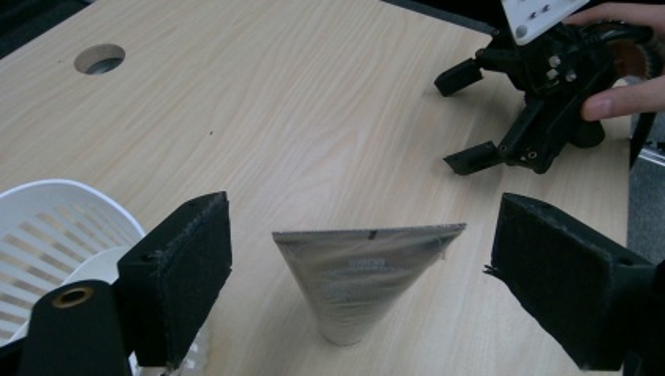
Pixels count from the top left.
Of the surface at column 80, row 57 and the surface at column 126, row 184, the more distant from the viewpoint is the surface at column 80, row 57.
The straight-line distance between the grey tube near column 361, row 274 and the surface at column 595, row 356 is 0.071 m.
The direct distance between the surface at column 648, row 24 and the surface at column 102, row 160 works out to 0.417 m.
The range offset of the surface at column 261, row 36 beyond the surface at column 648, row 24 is 0.160 m.
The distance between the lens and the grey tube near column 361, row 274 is 0.124 m.
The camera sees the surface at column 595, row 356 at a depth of 0.067 m.
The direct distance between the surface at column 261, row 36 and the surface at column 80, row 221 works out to 0.281 m.
